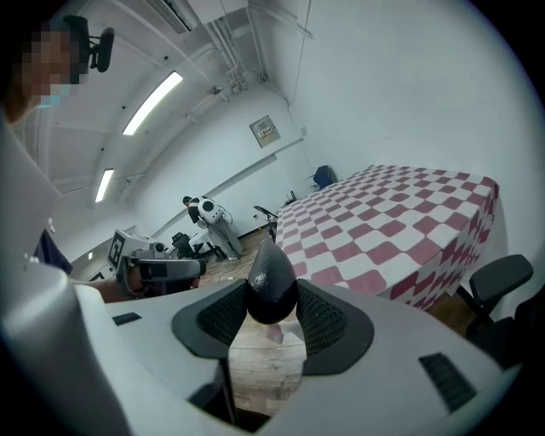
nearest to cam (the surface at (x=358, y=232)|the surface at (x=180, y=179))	surface at (x=358, y=232)
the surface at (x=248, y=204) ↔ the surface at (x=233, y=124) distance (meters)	1.63
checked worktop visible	yes
